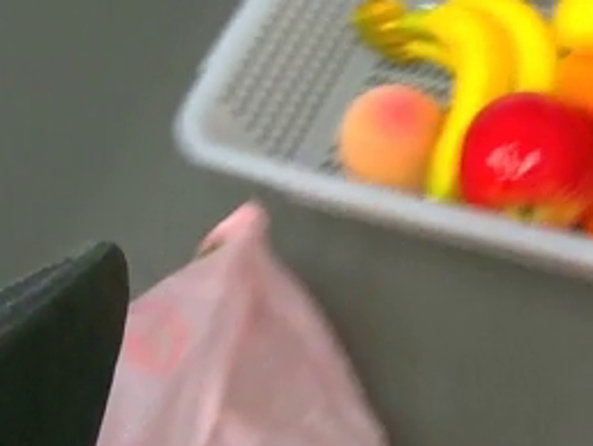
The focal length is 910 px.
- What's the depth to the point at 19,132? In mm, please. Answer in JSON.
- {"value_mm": 767}
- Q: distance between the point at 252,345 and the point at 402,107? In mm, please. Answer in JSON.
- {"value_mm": 173}
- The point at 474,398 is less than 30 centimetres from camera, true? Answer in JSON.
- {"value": false}
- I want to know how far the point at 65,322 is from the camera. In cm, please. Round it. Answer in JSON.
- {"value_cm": 13}
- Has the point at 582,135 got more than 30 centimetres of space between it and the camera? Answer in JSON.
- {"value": true}
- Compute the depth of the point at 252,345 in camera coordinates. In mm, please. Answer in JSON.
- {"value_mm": 493}
